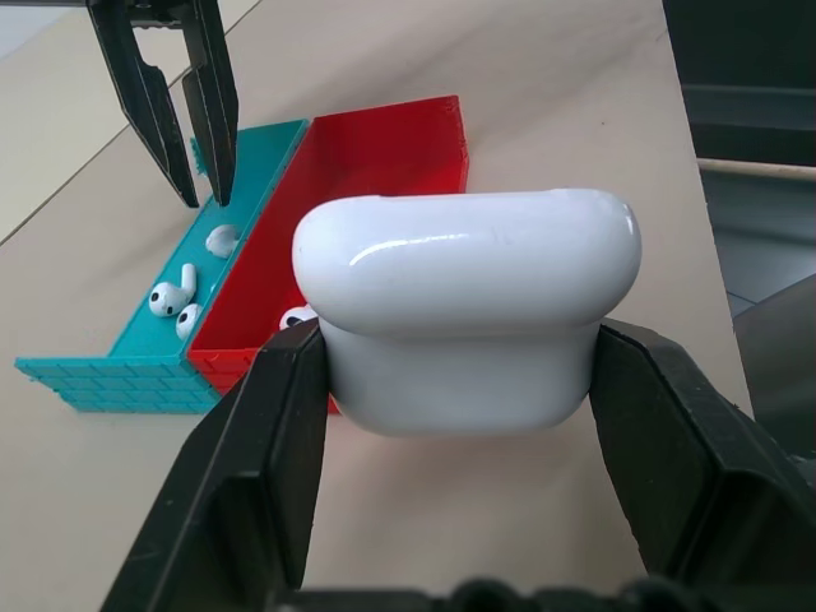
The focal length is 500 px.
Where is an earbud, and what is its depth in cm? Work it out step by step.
Position in the image: (168, 298)
Opposite edges: (152, 310), (195, 277)
Size in the image = sqrt((195 - 152)^2 + (310 - 277)^2) = 54 px
Actual size: about 2.2 cm
Distance from the camera = focal length * actual size / size in the image = 500 * 2.2 / 54 = 20.4 cm
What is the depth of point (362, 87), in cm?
31.7
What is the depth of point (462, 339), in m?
0.085
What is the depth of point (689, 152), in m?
0.205
